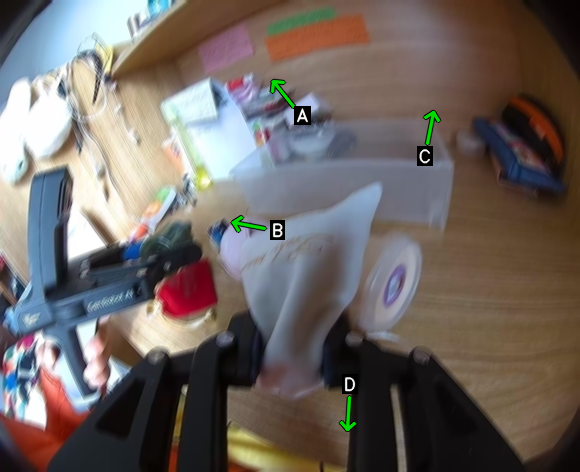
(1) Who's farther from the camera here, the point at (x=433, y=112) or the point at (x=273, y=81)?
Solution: the point at (x=273, y=81)
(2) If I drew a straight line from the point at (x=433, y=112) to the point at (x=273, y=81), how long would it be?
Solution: about 33.2 cm
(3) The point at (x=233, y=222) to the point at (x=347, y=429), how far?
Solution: about 29.1 cm
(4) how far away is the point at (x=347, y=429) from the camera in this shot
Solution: about 9.9 cm
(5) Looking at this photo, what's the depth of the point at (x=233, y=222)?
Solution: about 32.2 cm
